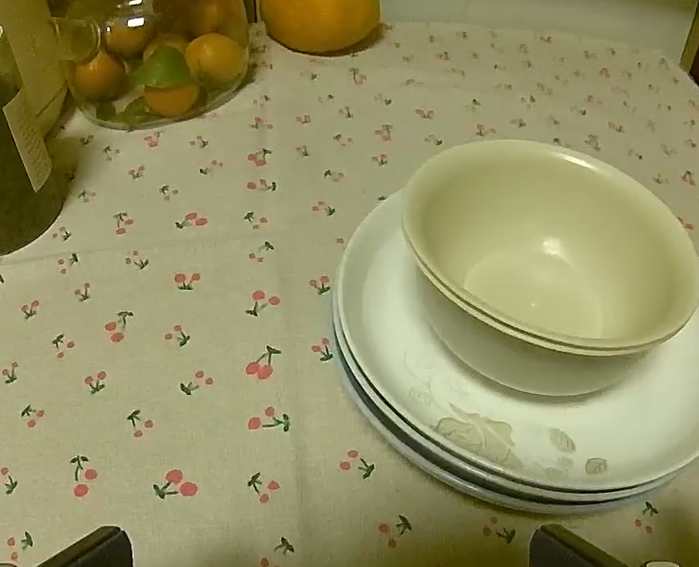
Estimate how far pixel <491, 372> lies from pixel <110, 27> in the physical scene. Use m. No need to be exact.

Approx. 0.33 m.

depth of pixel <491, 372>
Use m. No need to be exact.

Approx. 0.22 m.

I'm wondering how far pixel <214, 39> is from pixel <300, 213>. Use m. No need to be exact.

Approx. 0.17 m.

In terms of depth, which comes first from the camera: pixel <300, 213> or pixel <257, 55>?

Pixel <300, 213>.

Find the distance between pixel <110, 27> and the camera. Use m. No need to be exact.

Approx. 0.37 m.

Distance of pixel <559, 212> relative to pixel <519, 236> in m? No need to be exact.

Approx. 0.02 m.

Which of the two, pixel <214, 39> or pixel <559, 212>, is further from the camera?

Pixel <214, 39>.

